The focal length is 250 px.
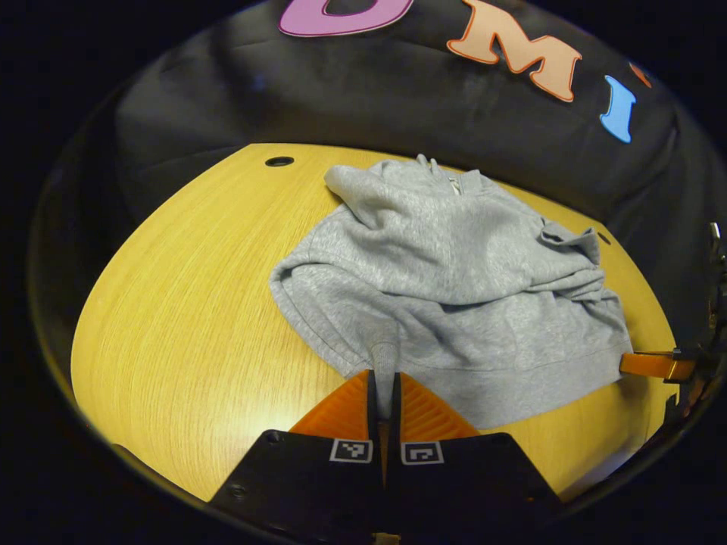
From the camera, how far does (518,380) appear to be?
148 millimetres

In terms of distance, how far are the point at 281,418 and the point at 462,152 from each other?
1.967 feet

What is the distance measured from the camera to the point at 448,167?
49.0cm

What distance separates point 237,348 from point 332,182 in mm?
230

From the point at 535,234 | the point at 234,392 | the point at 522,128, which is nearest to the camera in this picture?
the point at 234,392

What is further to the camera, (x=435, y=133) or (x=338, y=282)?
(x=435, y=133)

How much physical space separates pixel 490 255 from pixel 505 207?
88 millimetres

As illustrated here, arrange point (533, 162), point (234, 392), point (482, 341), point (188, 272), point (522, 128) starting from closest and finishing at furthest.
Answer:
1. point (234, 392)
2. point (482, 341)
3. point (188, 272)
4. point (522, 128)
5. point (533, 162)

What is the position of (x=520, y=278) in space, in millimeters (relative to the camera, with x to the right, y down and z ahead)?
(154, 6, 203)

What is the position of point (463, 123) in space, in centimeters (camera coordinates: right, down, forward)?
(20.5, -36.9, 39.8)

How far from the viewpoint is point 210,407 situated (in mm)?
118

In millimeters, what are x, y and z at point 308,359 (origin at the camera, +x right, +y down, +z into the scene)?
(-40, 69, 158)

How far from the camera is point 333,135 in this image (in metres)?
0.46

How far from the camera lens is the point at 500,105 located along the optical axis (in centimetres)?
34.0

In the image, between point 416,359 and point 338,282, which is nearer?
point 416,359

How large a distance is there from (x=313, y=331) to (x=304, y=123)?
509mm

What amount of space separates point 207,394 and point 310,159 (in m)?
0.45

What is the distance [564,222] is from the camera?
0.42 metres

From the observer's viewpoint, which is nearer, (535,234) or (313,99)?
(535,234)

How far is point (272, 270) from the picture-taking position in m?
0.21

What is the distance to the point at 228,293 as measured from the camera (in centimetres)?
18.7

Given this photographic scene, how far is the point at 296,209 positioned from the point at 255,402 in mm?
242

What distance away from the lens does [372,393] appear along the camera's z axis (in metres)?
0.11
